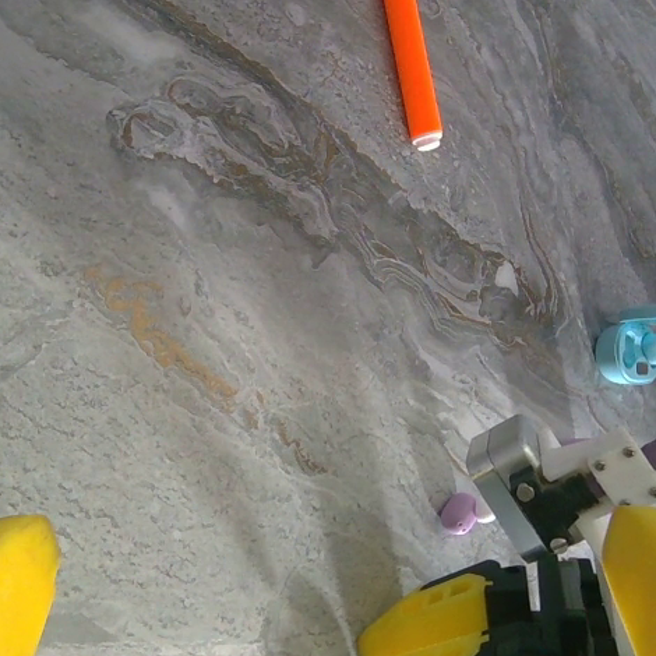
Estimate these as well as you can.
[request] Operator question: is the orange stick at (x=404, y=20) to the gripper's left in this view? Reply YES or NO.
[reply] NO
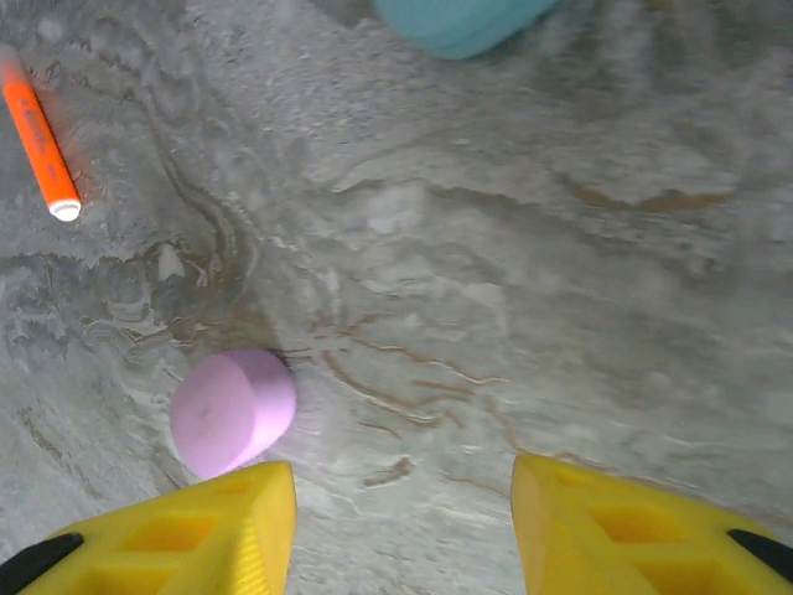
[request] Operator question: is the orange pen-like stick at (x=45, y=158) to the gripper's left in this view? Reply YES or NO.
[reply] YES
